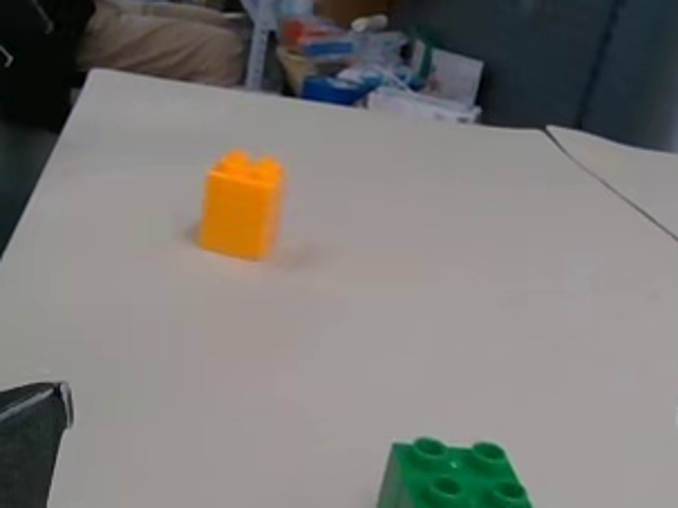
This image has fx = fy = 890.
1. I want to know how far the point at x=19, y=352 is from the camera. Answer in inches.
12in
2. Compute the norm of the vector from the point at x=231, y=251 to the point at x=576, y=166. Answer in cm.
38cm
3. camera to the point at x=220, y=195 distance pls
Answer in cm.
41cm
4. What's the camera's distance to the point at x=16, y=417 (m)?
0.08m
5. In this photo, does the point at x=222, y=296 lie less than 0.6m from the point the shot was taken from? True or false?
true
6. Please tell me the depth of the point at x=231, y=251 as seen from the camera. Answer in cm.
41cm
